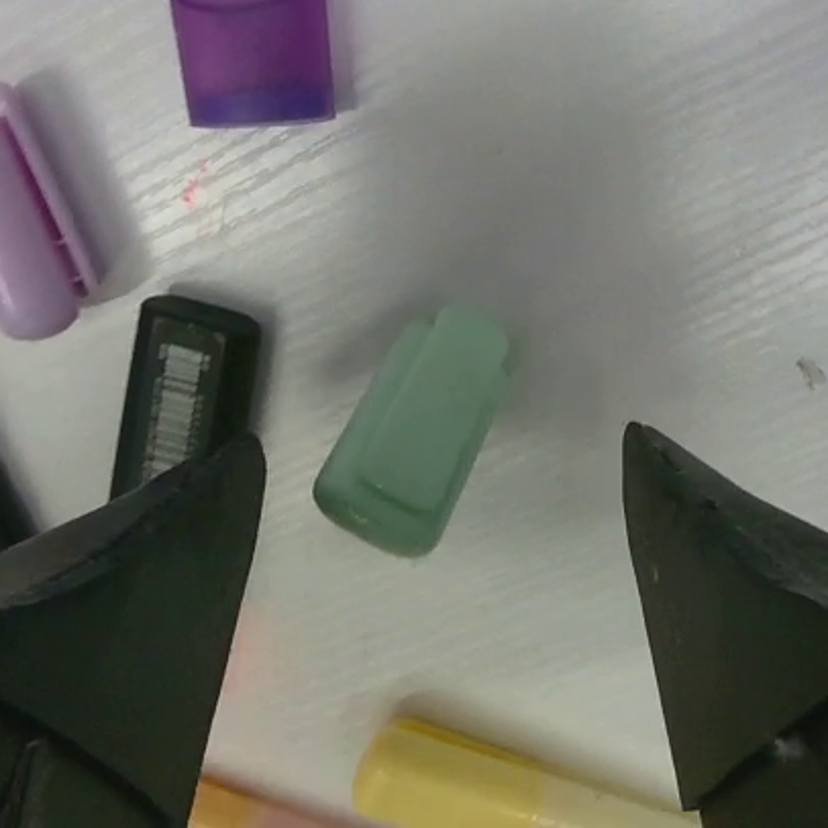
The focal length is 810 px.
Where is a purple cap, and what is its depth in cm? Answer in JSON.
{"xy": [245, 23], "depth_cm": 12.9}
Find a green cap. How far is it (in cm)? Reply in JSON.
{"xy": [415, 431], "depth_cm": 15.1}
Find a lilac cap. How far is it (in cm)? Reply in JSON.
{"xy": [7, 227], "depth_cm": 14.1}
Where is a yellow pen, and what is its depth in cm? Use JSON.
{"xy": [486, 775], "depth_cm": 18.4}
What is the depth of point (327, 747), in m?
0.202
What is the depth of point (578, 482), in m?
0.170
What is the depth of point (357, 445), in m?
0.155
